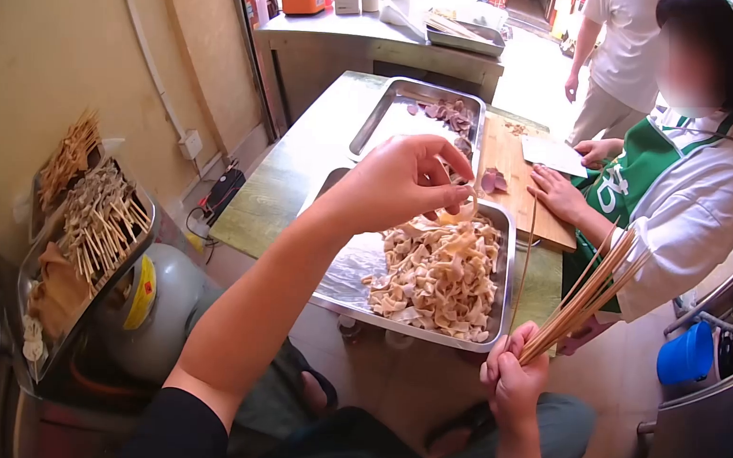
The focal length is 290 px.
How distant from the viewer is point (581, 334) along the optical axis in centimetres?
65.2

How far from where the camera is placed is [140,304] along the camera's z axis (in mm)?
370

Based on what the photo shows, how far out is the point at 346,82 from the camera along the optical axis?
78.0 cm

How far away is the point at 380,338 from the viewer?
837mm

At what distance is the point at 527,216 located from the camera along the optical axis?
0.503m

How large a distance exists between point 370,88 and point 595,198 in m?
0.650

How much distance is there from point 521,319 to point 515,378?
0.169 meters

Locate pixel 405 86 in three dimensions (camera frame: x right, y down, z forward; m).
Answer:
(0.106, -0.383, 0.716)

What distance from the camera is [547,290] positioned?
1.443ft

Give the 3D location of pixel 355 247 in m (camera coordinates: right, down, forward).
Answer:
(-0.019, 0.030, 0.479)

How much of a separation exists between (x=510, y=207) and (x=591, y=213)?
168 mm

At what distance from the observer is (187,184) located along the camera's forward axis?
3.365 ft

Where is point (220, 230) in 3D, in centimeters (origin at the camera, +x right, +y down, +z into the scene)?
(-27.1, 0.6, 49.6)

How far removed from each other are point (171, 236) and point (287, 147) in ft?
1.405

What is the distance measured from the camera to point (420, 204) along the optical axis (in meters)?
0.241

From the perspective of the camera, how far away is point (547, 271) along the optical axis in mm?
458

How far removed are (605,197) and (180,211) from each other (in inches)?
51.53

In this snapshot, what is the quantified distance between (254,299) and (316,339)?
2.617 feet
